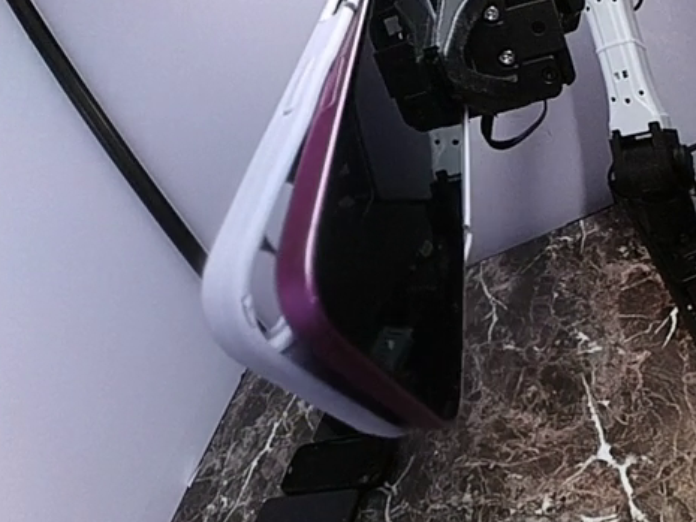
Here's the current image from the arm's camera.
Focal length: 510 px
Input: What's the depth to the white phone case near [279, 180]?
A) 87 millimeters B) 42 millimeters
Output: A)
Input: What's the depth to the spot at [116, 263]?
A) 250 millimeters B) 138 millimeters C) 818 millimeters D) 452 millimeters
Output: C)
Input: What's the depth to the spot at [74, 258]?
A) 1084 millimeters B) 748 millimeters
Output: B)
Input: What's the depth to the spot at [11, 243]?
A) 373 millimeters B) 2025 millimeters C) 1152 millimeters D) 655 millimeters
Output: D)
